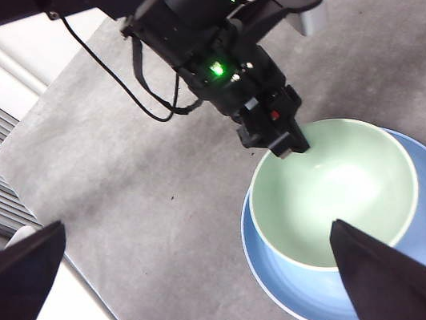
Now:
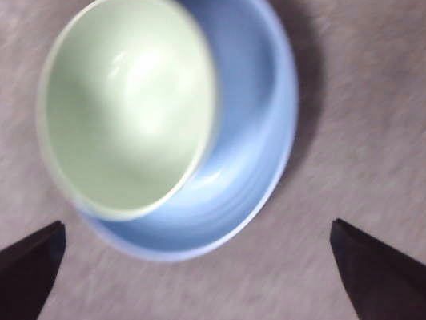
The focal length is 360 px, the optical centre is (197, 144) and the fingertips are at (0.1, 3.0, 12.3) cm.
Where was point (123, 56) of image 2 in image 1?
[331, 159]
